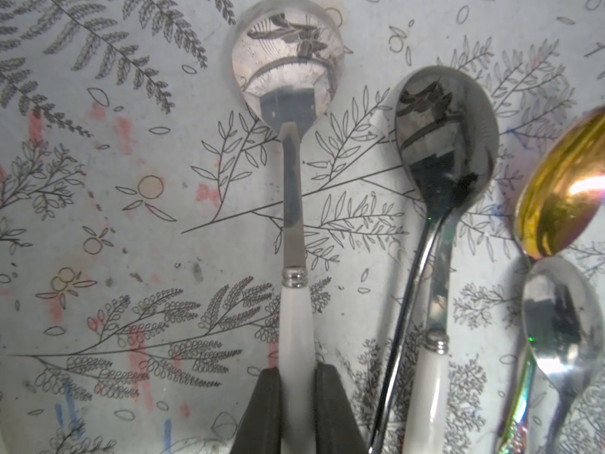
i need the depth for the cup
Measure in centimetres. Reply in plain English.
I can't tell, because I don't see any cup.

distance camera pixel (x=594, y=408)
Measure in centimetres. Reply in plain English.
About 11.9 centimeters.

